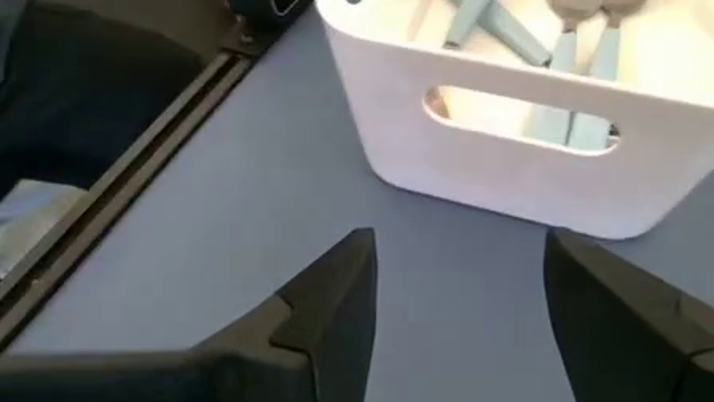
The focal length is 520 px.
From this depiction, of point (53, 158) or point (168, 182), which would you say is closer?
point (168, 182)

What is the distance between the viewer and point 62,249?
219 millimetres

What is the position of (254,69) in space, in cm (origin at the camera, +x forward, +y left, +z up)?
(26.9, 5.2, 6.7)

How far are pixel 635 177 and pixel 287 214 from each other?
13.2 cm

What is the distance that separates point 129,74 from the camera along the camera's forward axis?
0.649m

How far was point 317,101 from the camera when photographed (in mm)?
253

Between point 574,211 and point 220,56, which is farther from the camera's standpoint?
point 220,56

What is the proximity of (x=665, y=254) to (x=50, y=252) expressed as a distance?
0.782 feet

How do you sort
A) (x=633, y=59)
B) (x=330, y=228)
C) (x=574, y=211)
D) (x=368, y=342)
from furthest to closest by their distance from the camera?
(x=633, y=59)
(x=330, y=228)
(x=574, y=211)
(x=368, y=342)

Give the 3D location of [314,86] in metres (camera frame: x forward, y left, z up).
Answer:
(0.258, 0.020, 0.056)

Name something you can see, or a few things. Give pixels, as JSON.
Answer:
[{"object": "white tray", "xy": [569, 64]}]

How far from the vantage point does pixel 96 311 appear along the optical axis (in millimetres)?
203

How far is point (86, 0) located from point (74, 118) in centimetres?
123.4

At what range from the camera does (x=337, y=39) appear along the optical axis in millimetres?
157

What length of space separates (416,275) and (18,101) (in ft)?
1.929

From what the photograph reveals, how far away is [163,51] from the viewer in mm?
681

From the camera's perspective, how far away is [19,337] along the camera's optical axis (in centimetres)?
20.1

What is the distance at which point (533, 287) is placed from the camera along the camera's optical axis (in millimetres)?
187
